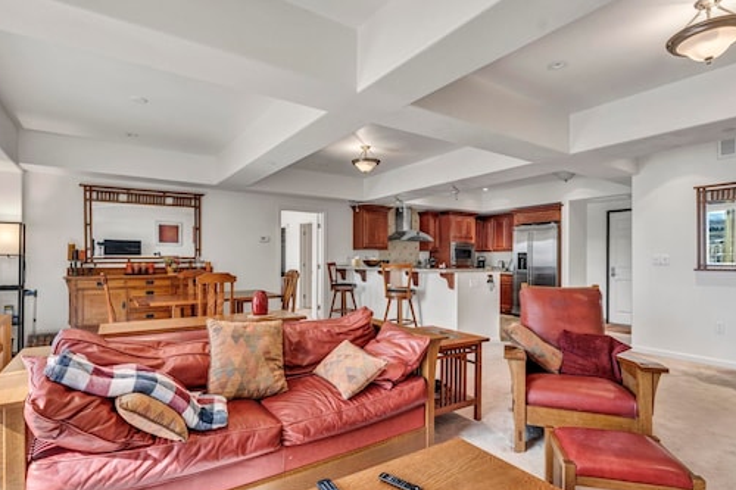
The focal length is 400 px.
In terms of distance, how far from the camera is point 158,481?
1.50 m

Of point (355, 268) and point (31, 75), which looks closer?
point (31, 75)

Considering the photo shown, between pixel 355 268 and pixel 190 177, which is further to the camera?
pixel 355 268

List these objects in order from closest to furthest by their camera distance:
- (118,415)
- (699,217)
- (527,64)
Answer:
(118,415) → (527,64) → (699,217)

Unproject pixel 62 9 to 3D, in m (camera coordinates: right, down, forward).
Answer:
(-1.39, -1.07, 1.86)

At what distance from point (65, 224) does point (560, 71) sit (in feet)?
19.4

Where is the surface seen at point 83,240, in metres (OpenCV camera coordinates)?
(-3.80, -0.05, 5.25)

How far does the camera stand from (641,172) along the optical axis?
5173mm

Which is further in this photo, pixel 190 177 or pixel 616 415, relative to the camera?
pixel 190 177

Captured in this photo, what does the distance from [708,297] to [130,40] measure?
5.90m

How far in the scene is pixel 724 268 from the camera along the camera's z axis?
4394 millimetres

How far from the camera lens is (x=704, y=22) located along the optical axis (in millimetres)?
2390

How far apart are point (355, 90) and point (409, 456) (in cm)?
226

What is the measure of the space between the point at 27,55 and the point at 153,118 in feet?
4.14

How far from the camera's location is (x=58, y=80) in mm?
3318

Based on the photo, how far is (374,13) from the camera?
2563 mm

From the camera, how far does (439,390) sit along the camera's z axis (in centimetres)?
303

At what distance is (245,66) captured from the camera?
2.41m

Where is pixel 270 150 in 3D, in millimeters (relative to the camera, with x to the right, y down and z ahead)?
(-1001, -949, 4093)

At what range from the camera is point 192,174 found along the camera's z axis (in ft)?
17.9

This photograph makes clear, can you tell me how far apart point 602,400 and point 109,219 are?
5948 millimetres

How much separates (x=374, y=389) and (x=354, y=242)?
5612 millimetres

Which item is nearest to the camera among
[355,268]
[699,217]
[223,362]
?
[223,362]
